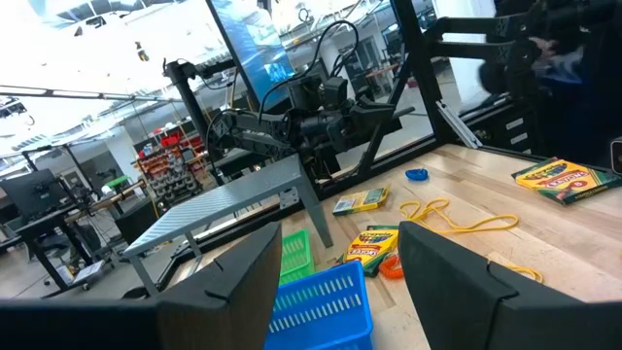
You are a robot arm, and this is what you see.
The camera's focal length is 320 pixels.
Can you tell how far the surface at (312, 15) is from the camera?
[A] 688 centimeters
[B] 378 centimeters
B
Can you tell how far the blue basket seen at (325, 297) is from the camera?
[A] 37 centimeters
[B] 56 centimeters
A
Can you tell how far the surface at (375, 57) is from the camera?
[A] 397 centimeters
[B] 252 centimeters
A
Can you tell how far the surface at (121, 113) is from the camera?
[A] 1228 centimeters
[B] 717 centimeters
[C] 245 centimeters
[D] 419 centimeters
D
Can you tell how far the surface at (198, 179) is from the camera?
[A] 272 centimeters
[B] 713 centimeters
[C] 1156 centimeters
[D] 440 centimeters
D
